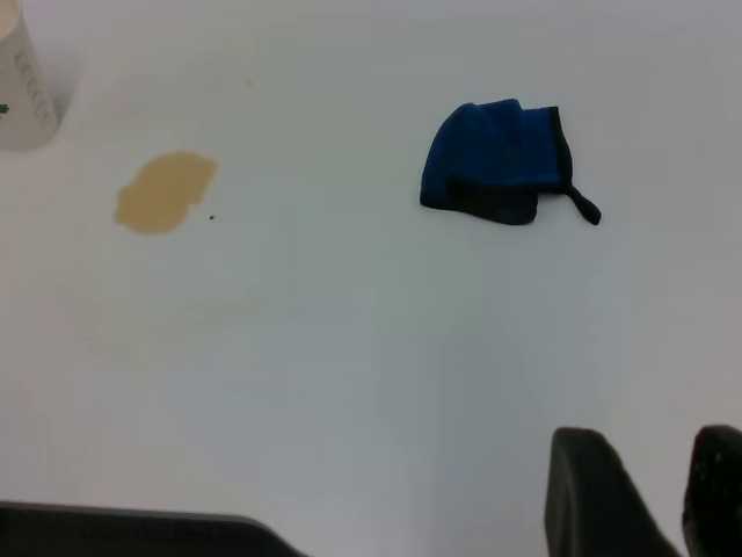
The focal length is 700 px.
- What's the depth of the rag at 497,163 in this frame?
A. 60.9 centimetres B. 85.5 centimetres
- A
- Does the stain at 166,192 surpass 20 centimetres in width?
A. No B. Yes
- A
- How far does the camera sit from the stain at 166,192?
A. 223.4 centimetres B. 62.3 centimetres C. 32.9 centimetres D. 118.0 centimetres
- B
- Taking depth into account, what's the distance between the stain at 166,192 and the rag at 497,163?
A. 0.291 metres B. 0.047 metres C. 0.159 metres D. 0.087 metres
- A
